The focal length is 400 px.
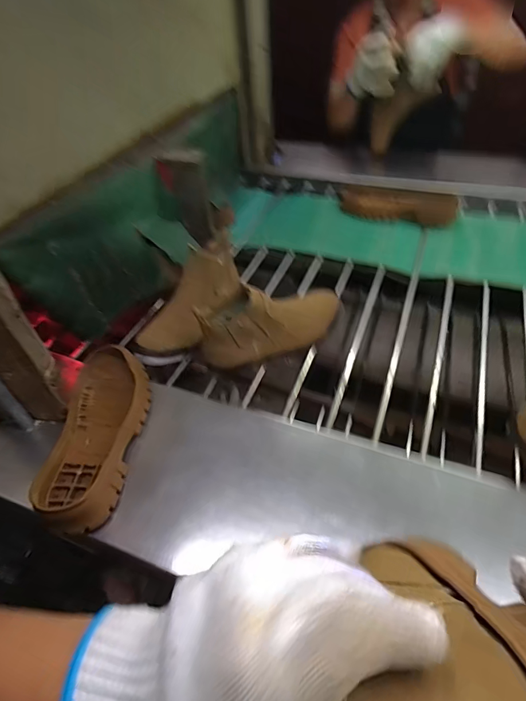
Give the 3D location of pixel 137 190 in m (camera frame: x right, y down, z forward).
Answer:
(-0.242, -0.307, 0.764)

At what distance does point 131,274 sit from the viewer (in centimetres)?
77.8

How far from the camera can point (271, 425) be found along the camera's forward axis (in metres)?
0.573

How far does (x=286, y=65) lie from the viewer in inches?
52.23

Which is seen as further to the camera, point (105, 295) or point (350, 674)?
point (105, 295)

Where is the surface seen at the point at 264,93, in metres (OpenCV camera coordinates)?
(0.004, -0.760, 1.175)

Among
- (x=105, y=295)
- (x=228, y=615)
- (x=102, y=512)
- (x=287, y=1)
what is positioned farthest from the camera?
(x=287, y=1)

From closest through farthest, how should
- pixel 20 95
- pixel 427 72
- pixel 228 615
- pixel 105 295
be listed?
pixel 228 615
pixel 20 95
pixel 105 295
pixel 427 72

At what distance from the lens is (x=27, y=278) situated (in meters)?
0.621

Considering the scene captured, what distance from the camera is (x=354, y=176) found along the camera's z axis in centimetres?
127.9

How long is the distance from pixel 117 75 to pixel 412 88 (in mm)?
744

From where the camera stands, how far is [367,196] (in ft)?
3.459

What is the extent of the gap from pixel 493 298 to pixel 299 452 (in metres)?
0.545

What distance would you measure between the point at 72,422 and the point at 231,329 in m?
0.268

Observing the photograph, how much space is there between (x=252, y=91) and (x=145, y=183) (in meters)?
0.569

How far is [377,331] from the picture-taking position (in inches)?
46.80

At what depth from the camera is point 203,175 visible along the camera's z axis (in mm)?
859

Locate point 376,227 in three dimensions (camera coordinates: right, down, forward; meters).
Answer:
(0.289, -0.314, 1.016)

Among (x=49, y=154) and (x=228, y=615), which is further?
(x=49, y=154)

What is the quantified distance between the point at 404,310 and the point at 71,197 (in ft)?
2.083

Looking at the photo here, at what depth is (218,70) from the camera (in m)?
0.989

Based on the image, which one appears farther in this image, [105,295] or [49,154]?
[105,295]

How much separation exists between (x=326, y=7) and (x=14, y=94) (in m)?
1.169
